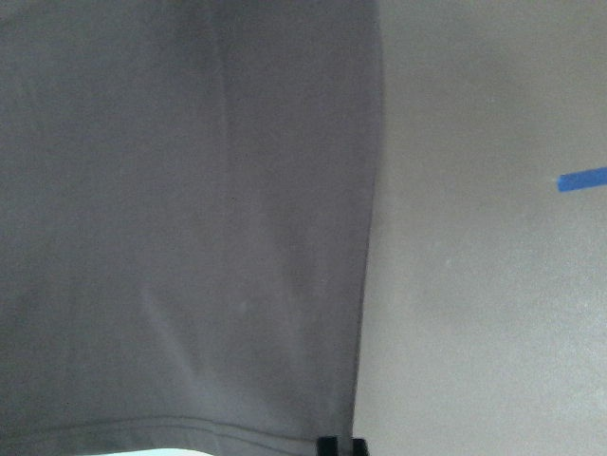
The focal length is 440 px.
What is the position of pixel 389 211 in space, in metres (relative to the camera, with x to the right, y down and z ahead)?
(0.055, -0.010, 0.285)

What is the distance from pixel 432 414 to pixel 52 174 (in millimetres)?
338

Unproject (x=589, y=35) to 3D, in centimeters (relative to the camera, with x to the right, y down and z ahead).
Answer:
(15.3, -10.2, 23.4)

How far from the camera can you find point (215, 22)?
28.8 centimetres

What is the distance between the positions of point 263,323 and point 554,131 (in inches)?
8.51

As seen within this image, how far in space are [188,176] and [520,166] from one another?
218mm

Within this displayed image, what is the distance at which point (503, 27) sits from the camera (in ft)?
0.81

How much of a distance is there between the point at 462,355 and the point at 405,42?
0.20m

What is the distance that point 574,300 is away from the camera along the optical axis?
0.27 metres

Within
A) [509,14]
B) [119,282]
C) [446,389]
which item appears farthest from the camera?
[119,282]

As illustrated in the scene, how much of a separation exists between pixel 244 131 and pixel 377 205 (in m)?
0.10

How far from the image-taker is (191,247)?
1.040ft

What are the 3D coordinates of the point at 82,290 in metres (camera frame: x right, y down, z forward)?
(-0.171, 0.049, 0.337)

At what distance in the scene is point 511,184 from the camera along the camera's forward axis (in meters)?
0.26

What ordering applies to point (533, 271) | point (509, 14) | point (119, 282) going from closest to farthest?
point (509, 14), point (533, 271), point (119, 282)

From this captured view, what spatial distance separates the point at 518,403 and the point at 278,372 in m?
0.16

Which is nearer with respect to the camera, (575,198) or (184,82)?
(575,198)

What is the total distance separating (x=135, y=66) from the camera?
0.31 meters

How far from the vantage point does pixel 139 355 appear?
32.5 centimetres

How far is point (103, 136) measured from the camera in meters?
0.33

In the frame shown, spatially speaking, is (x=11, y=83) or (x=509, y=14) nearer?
(x=509, y=14)

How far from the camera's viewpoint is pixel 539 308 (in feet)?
0.89

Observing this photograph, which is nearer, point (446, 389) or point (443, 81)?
point (443, 81)
